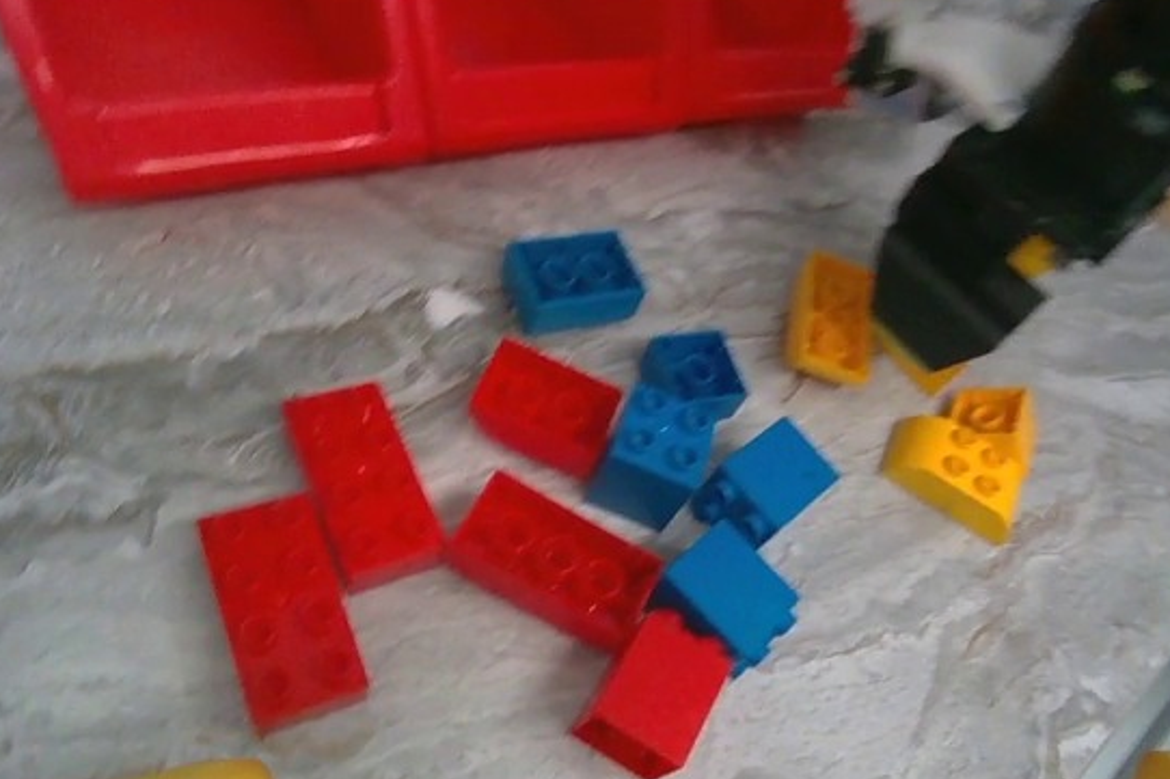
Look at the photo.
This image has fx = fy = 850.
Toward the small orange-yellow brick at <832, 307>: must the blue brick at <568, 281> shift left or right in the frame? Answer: Right.
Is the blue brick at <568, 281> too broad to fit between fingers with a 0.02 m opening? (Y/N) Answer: Y.
